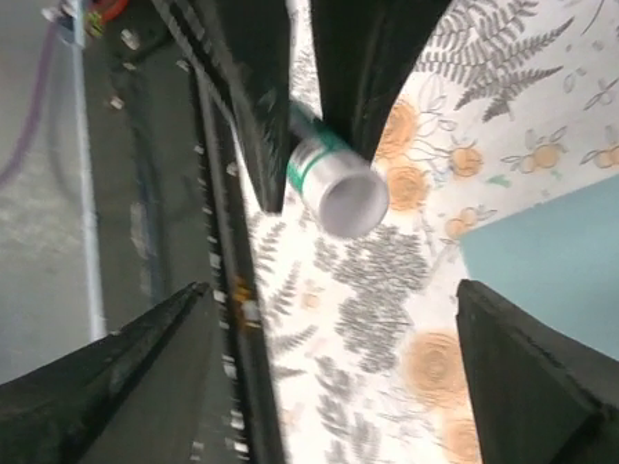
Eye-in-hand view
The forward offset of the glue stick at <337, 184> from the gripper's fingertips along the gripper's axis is 1.8 cm.
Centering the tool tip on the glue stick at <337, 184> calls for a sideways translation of 0.1 cm to the right.
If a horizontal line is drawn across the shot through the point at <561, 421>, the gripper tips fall above it.
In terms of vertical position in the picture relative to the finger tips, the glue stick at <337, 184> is further up.
